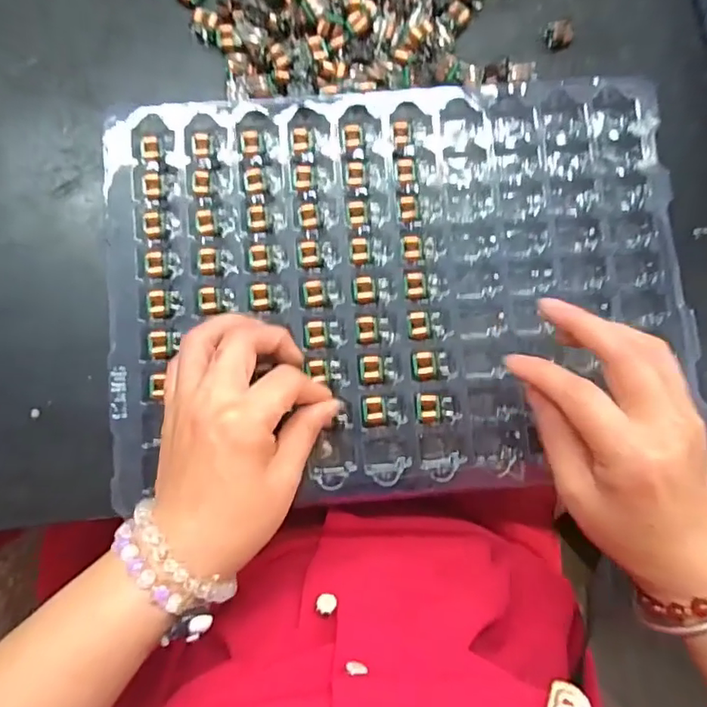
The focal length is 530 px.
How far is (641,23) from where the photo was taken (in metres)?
0.343

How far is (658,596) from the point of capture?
265 mm

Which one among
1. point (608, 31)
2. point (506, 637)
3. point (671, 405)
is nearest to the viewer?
point (671, 405)

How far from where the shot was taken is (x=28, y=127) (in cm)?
32.1

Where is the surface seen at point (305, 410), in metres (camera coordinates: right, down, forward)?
(-0.025, 0.030, 0.282)

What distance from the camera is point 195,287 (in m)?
0.306

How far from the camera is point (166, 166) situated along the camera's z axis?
30.7 centimetres

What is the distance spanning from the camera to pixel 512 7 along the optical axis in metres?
0.338

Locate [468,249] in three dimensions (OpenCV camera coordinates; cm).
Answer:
(7.1, -6.4, 32.5)

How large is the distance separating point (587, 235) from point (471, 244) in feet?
0.234

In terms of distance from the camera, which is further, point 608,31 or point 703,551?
point 608,31

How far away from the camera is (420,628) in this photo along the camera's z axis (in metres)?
0.283

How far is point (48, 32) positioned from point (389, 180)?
0.781 ft

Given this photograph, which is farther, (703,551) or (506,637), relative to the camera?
(506,637)

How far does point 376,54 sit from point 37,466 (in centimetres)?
31.9

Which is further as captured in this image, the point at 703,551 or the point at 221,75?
the point at 221,75

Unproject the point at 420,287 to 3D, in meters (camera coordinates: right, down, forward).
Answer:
(0.040, -0.040, 0.316)

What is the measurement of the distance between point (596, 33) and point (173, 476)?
37.4 cm

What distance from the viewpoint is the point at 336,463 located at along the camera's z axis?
310mm

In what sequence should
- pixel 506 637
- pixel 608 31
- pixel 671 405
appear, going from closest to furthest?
pixel 671 405, pixel 506 637, pixel 608 31

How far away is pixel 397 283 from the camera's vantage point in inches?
12.27

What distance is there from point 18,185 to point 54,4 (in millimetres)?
120

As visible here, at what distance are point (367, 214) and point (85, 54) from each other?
20.7 centimetres
